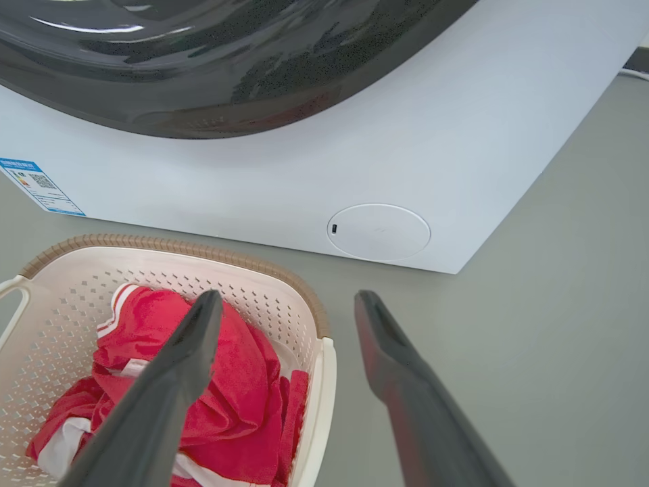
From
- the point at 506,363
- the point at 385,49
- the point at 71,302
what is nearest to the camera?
the point at 385,49

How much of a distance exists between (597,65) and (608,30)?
22 millimetres

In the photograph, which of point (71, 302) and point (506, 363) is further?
point (506, 363)

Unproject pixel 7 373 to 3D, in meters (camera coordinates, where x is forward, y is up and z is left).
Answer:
(0.239, -0.110, 0.270)

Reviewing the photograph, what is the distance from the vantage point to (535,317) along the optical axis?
45.3cm

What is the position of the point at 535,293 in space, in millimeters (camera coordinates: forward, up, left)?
(464, -67, -273)

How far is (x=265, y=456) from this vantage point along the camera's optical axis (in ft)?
0.899

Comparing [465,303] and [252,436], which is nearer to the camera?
[252,436]

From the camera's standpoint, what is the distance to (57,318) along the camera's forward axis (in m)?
0.282

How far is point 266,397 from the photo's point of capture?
300mm

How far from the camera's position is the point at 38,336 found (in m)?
0.268

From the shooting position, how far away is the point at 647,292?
18.83 inches

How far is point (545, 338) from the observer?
43.9 cm

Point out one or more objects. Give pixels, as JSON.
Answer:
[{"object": "side handle", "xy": [325, 393]}]

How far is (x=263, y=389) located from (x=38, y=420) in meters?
0.208

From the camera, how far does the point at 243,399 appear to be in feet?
0.928

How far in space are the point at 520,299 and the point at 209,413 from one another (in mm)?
409

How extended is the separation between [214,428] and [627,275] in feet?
1.839
